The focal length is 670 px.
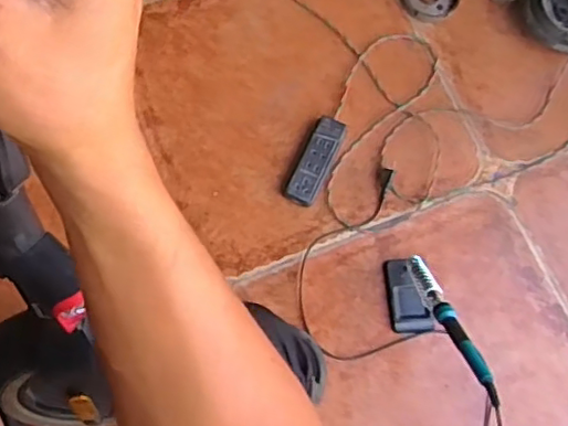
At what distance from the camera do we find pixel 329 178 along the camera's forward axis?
1025 millimetres

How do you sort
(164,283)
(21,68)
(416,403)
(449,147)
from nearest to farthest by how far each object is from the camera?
(21,68) < (164,283) < (416,403) < (449,147)

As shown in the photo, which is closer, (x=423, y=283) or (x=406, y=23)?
(x=423, y=283)

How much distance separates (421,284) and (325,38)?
16.36 inches

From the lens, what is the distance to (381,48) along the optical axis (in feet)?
3.559

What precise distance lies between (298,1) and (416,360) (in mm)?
591

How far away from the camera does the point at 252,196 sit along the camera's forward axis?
3.291 feet

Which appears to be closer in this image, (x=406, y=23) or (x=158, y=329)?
(x=158, y=329)

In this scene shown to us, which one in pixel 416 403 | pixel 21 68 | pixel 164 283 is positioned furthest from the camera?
pixel 416 403

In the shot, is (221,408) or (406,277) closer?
(221,408)

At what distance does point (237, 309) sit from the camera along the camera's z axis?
307 millimetres

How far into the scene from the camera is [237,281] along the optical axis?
3.224 ft

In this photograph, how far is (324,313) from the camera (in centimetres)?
95.8

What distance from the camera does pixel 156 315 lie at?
27.3 centimetres

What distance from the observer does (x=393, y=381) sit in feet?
3.112

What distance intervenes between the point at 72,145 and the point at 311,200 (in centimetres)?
77.7

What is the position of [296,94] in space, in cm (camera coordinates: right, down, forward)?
(1.8, -18.3, 103.8)

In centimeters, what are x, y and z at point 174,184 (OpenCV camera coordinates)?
(-16.1, -4.1, 97.2)

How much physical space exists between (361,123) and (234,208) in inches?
9.36

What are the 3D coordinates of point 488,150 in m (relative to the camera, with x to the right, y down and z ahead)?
(0.311, -0.096, 1.051)

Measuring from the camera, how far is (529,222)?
1029 mm

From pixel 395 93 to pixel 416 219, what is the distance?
0.663 ft

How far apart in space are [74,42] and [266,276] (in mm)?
777
